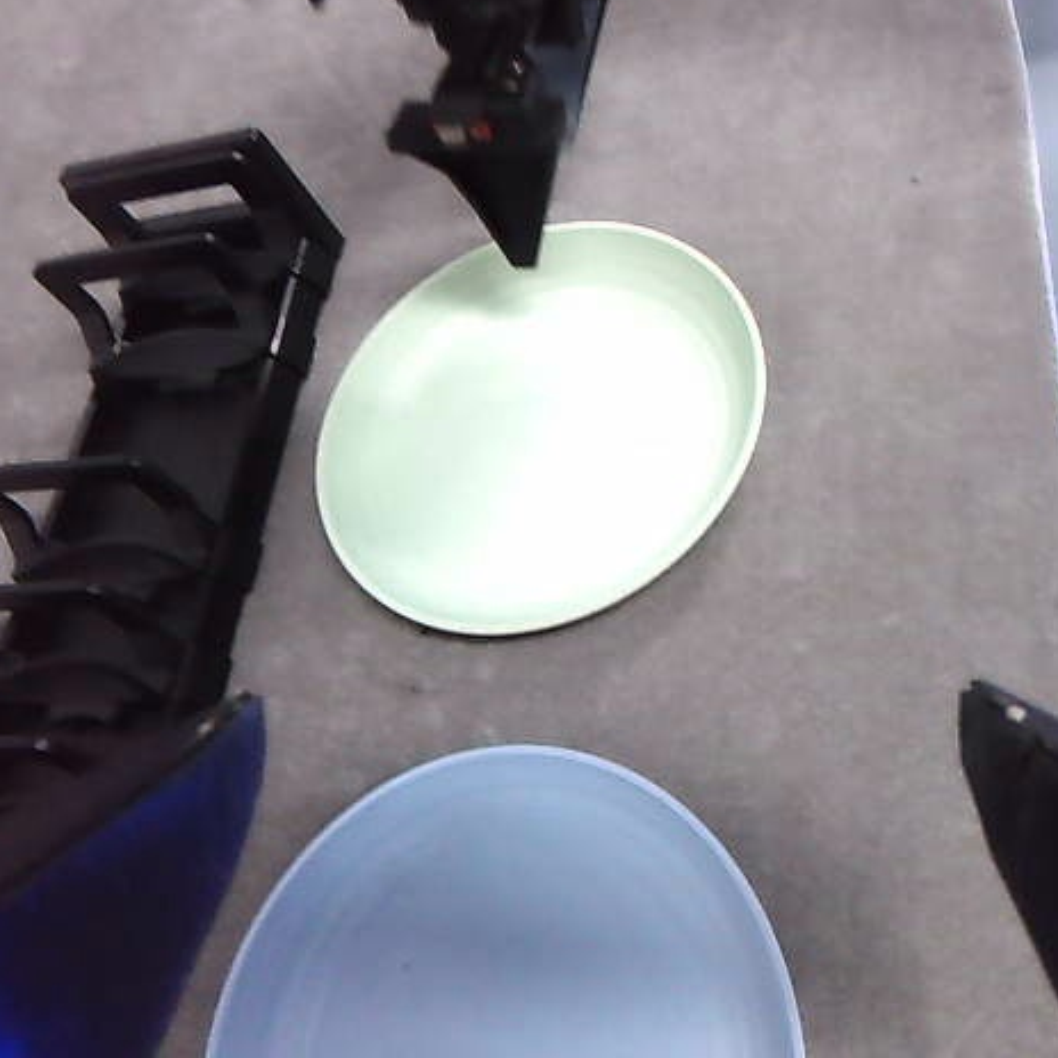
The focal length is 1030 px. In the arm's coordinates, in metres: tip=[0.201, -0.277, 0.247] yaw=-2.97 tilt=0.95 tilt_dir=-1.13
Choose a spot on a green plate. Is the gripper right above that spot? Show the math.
Green plate: at (543, 420)
Going straight down, the gripper lands at: (880, 968)
Error right in the picture: about -0.112 m
Error up in the picture: about 0.224 m
Picture right, in the arm's axes = (cos(yaw), sin(yaw)) = (cos(-2.97), sin(-2.97)) = (-0.985, -0.171)
Picture up, in the arm's axes = (-sin(yaw), cos(yaw)) = (0.171, -0.985)
Move = error right * picture right + error up * picture up = -0.112 * (-0.985, -0.171) + 0.224 * (0.171, -0.985) = (0.149, -0.201) m
New position = tip + move = (0.201, -0.277) + (0.149, -0.201) = (0.350, -0.478) m
Length of the move = sqrt(0.149^2 + (-0.201)^2) = 0.250 m
Lined up (within 0.02 m)? 0.250 >= 0.02, so no
